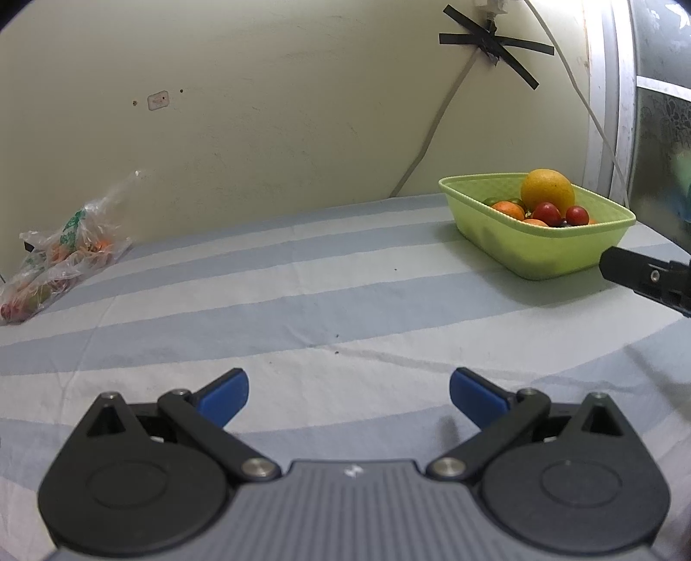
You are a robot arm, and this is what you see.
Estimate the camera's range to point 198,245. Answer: Roughly 40.5 cm
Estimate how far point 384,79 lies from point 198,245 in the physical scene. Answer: Roughly 36.6 cm
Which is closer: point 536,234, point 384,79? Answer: Point 536,234
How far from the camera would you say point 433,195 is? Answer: Roughly 48.2 cm
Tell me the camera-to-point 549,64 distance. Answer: Roughly 40.0 cm
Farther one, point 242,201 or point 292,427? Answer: Point 242,201
